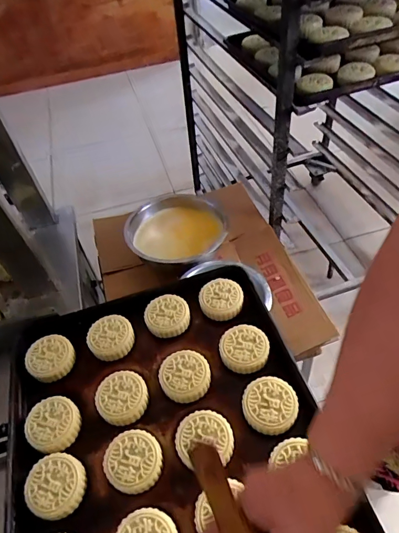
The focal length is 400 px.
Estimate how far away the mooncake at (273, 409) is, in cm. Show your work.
Endpoints: (270, 376), (270, 436)
Actual span ≈ 7.9 cm
Span in pixels = 436 - 376 = 60 px
Depth = focal length · actual span / span in pixels = 400 · 7.9 / 60 = 52.7 cm
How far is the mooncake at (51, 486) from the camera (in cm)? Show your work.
Endpoints: (54, 453), (54, 521)
Actual span ≈ 8.5 cm
Span in pixels = 521 - 453 = 68 px
Depth = focal length · actual span / span in pixels = 400 · 8.5 / 68 = 50.0 cm
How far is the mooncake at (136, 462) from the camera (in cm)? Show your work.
Endpoints: (132, 429), (132, 494)
Actual span ≈ 8.2 cm
Span in pixels = 494 - 429 = 65 px
Depth = focal length · actual span / span in pixels = 400 · 8.2 / 65 = 50.5 cm
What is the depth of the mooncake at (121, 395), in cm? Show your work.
Endpoints: (121, 370), (121, 426)
Actual span ≈ 7.9 cm
Span in pixels = 426 - 370 = 56 px
Depth = focal length · actual span / span in pixels = 400 · 7.9 / 56 = 56.4 cm
